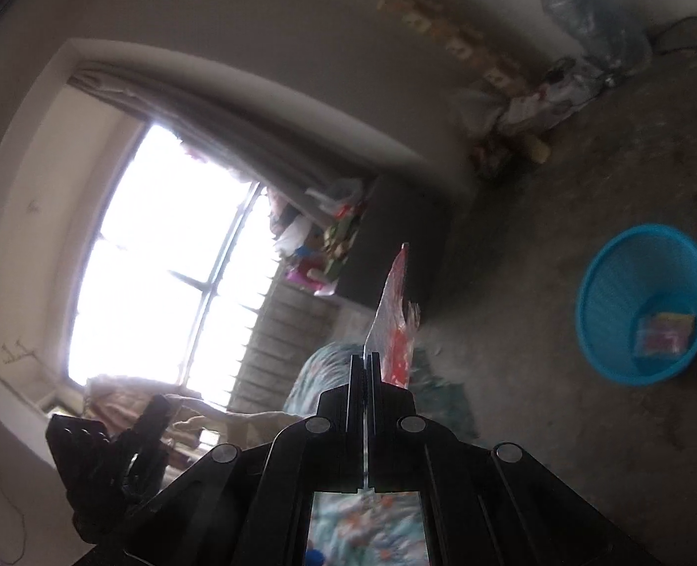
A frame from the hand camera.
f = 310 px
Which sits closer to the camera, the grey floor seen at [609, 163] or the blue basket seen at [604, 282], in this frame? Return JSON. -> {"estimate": "blue basket"}
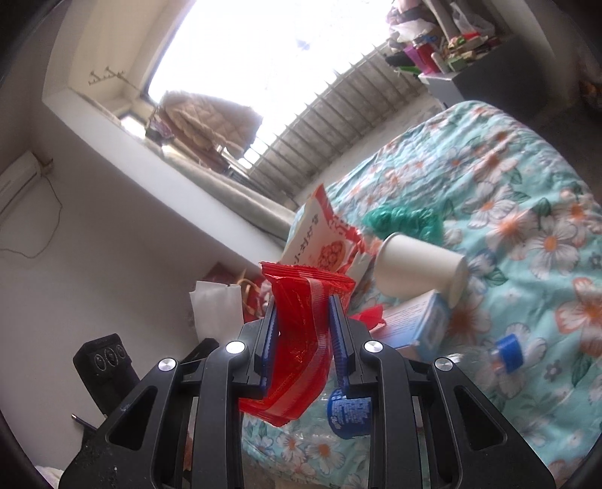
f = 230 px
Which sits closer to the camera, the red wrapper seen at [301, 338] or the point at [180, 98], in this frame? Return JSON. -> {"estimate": "red wrapper seen at [301, 338]"}
